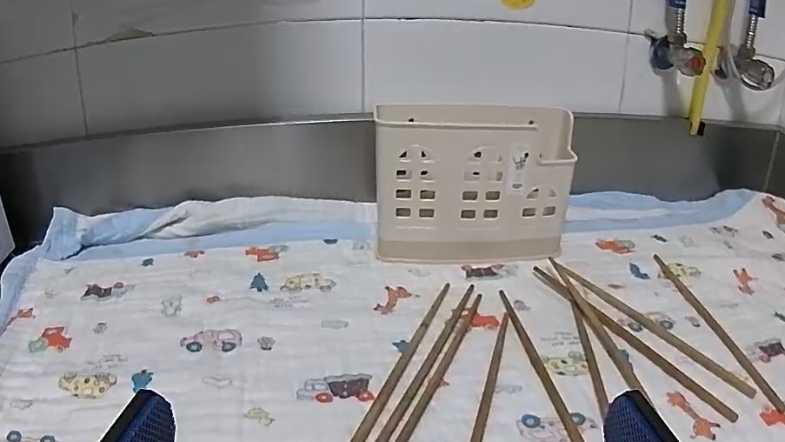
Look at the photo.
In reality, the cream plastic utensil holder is 19 cm wide.
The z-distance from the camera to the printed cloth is 43 cm.
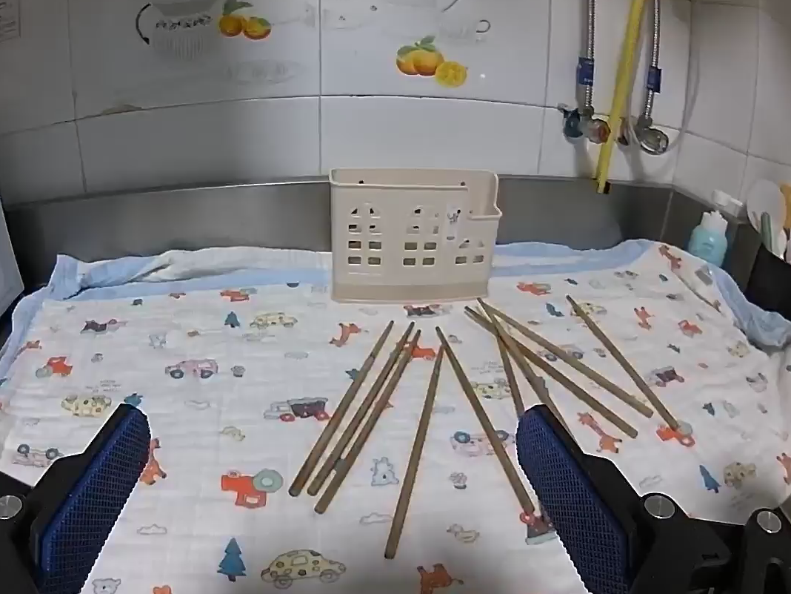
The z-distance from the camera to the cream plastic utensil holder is 49 cm.
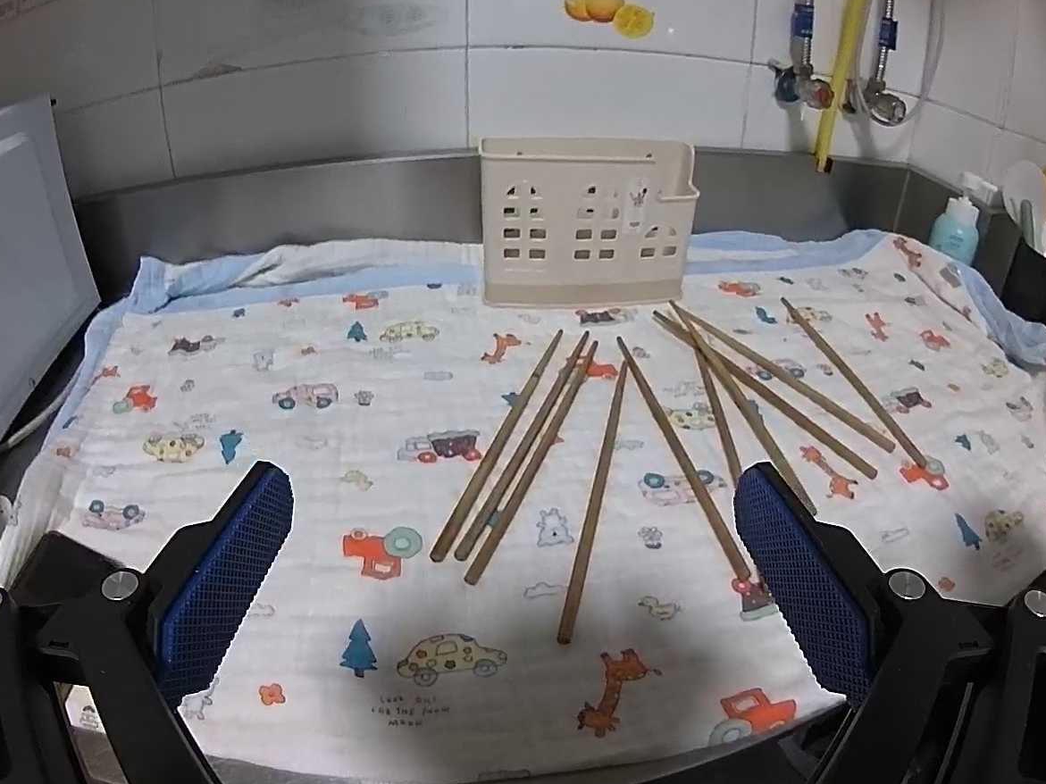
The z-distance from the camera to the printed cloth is 41 cm.
